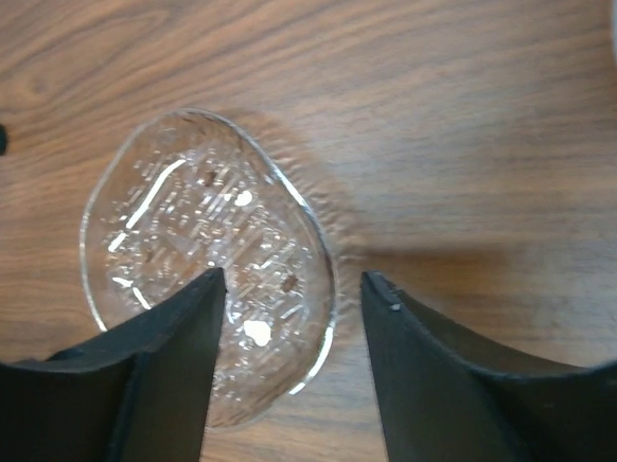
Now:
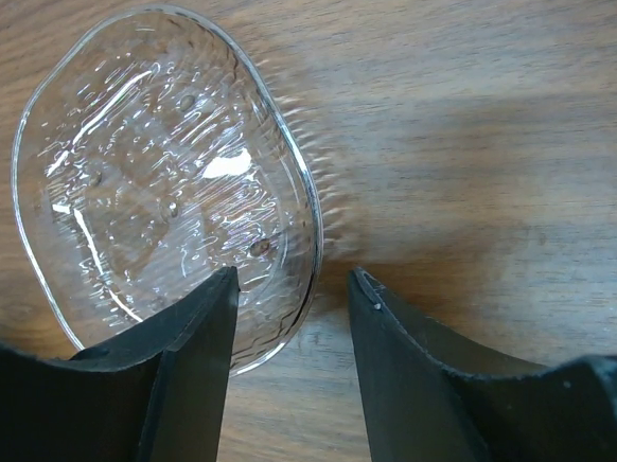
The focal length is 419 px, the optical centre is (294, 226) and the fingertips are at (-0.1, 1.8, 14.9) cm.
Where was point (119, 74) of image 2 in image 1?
[153, 168]
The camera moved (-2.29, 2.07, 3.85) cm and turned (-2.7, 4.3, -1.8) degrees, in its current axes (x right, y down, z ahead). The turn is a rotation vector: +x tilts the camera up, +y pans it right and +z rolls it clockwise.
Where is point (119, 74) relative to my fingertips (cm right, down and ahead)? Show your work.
Match in image 1: (153, 168)
Lens distortion: small
With the camera's turn undone = (153, 168) rotated by (2.7, -4.3, 1.8) degrees = (118, 141)
Disparity in y = 141 - 74 = 67 px
Pixels from centre = 141 - 226 = -85 px
Depth = (focal length · move down - pixels from centre · move ahead) / disparity = (419 · 2.07 - (-85) · 3.85) / 67 = (867.33 - (-327.25)) / 67 = 1194.58 / 67 = 17.8 cm
Right of the camera = (x - centre x) · depth / focal length = (119 - 294) · 17.8 / 419 = -7.4 cm
Down from the camera = (y - centre y) · depth / focal length = (74 - 226) · 17.8 / 419 = -6.5 cm
From the fingertips = (right, down, depth) - fingertips = (-7.4, -6.5, 17.8) - (-0.1, 1.8, 14.9) = (-7.3, -8.3, 2.9) cm
Would closing now pinch that exact spot? no
